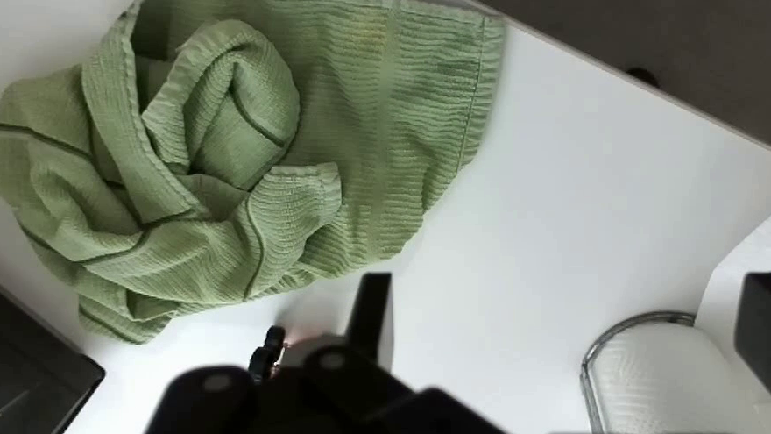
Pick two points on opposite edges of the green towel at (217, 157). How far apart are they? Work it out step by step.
Real size: about 31.7 cm
Edges: (52, 271), (439, 6)
Size in the image = sqrt((439 - 52)^2 + (271 - 6)^2) = 469 px
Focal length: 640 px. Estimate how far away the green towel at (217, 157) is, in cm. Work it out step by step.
Depth = focal length * real size / size in the image = 640 * 31.7 / 469 = 43.3 cm
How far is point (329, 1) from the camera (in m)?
0.389
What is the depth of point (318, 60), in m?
0.411
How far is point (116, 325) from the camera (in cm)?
47.4
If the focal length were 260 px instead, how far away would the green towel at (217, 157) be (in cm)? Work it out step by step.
Depth = focal length * real size / size in the image = 260 * 31.7 / 469 = 17.6 cm
